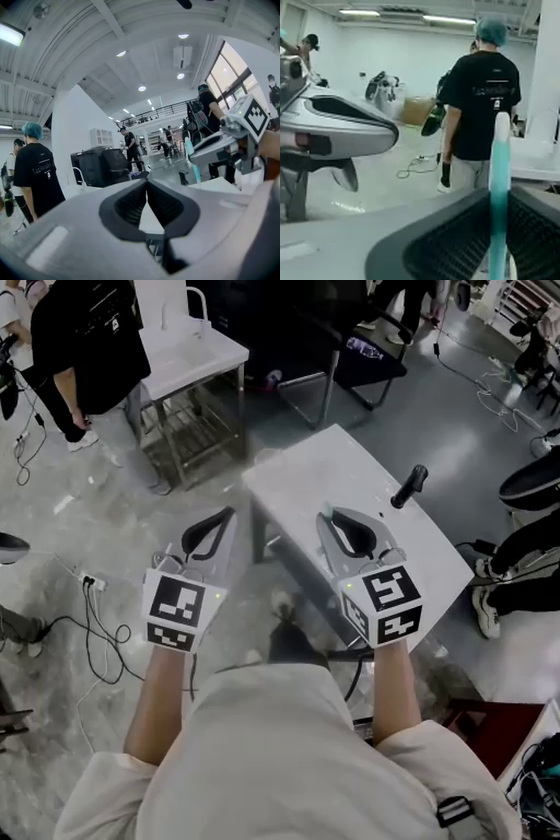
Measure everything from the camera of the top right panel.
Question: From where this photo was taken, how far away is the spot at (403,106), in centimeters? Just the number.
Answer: 542.2

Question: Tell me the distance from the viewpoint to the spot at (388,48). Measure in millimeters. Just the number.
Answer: 5198

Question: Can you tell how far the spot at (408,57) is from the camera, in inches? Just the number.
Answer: 197.9

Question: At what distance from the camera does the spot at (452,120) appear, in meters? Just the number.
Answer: 1.164

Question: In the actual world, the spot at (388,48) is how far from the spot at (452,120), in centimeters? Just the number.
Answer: 474.7

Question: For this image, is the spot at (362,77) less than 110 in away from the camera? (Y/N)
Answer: N

